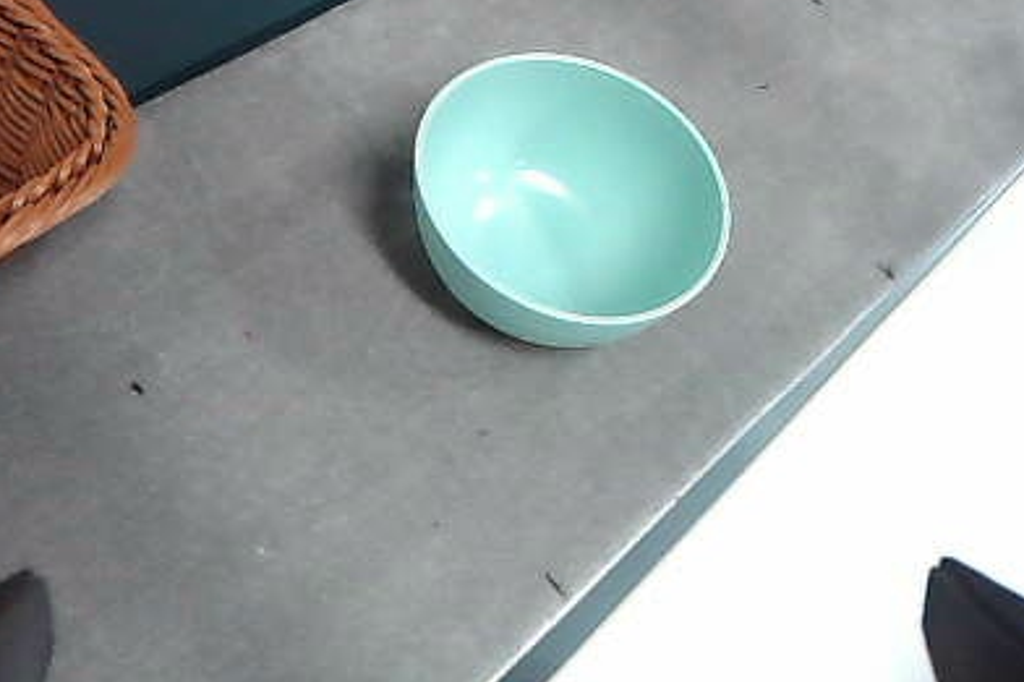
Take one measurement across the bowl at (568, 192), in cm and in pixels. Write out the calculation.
Actual size: about 11.4 cm
Edge pixels: (573, 58), (573, 346)
Size in pixels = 346 - 58 = 288 px
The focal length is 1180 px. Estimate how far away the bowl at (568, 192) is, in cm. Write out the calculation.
Depth = focal length * actual size / size in pixels = 1180 * 11.4 / 288 = 46.7 cm
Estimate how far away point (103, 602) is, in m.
0.368
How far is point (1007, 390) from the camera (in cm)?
50.2
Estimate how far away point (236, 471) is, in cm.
40.0
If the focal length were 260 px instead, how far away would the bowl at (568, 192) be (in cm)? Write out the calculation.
Depth = focal length * actual size / size in pixels = 260 * 11.4 / 288 = 10.3 cm
